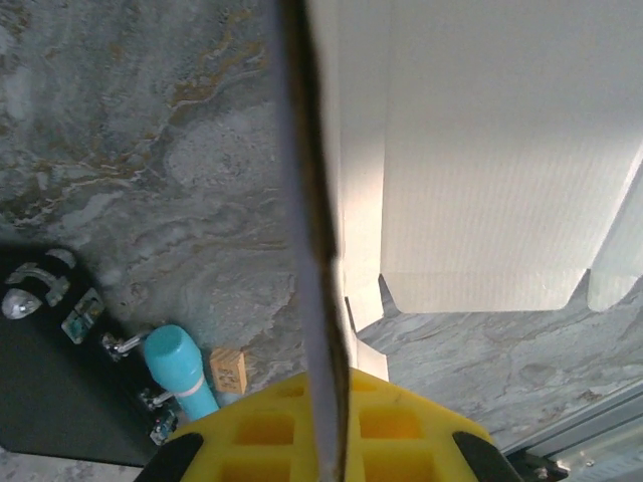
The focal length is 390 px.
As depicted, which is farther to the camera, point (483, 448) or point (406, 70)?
point (406, 70)

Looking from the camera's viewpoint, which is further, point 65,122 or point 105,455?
point 105,455

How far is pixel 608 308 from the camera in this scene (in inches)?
11.11

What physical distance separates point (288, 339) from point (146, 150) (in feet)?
0.666

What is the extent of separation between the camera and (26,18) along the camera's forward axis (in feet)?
0.664

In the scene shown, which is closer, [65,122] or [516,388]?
[65,122]

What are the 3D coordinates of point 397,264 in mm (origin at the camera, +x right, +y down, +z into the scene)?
(52, 16, 277)

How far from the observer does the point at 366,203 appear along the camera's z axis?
9.64 inches

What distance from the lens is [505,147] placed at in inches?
8.26

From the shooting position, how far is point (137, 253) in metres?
0.310

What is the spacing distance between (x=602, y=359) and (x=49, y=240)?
1.516 feet

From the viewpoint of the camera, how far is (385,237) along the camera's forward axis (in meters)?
0.261

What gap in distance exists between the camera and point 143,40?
20.2 cm

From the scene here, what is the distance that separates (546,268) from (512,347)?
9.4 centimetres

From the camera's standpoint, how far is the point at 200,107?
222 mm

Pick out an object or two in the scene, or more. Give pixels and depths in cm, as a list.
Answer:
- main panel [492,151]: 21.2 cm

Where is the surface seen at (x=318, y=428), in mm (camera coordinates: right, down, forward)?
(-1, 31, 65)

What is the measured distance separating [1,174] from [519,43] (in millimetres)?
334
